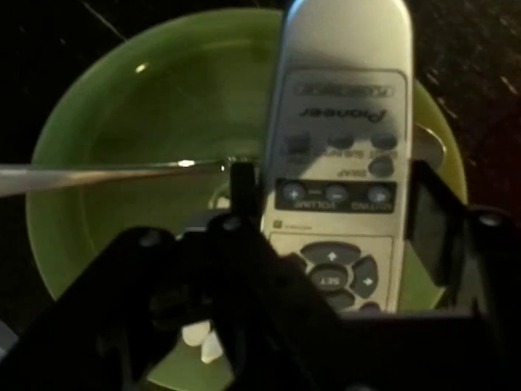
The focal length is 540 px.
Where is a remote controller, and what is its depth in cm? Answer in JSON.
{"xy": [338, 140], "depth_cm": 15.4}
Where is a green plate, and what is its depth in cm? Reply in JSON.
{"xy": [162, 104], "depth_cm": 23.2}
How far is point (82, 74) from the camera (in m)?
0.231
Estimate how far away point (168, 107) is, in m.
0.233
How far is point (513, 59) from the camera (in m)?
0.224
